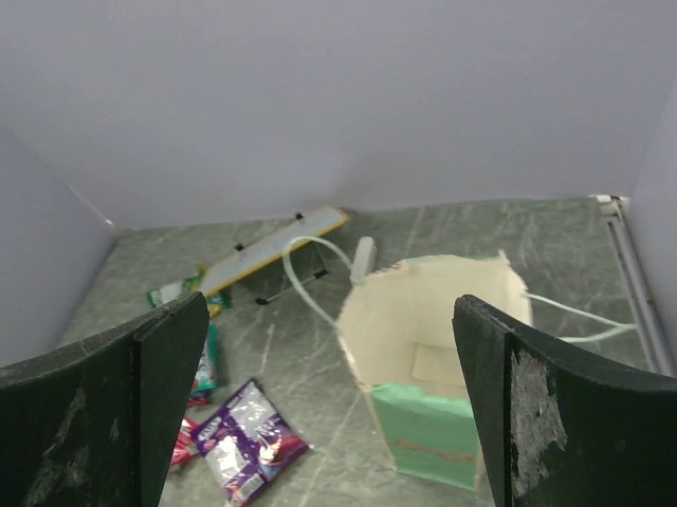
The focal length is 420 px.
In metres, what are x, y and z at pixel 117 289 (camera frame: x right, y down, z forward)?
(-0.527, 0.091, 0.953)

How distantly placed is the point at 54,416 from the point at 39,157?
1.079 m

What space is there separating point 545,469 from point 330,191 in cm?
81.9

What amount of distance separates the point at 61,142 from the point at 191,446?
68.5 centimetres

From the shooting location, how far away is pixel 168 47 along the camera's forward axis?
2.189 feet

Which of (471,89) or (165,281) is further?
(165,281)

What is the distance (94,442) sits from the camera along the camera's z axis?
0.084 meters

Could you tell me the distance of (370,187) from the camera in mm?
857

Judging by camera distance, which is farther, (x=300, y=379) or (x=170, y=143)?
(x=170, y=143)

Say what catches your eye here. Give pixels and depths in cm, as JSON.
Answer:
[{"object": "paper bag", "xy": [428, 428], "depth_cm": 42.1}]

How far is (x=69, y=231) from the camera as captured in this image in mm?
973

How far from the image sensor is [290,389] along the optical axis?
696mm

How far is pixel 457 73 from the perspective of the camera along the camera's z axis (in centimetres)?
63.4

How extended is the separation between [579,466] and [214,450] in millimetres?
679

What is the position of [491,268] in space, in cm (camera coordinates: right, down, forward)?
(17.0, 2.2, 48.8)

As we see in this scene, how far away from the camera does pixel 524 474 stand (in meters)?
0.098

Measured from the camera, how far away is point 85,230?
39.92 inches

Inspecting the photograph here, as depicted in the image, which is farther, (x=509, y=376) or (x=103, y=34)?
(x=103, y=34)
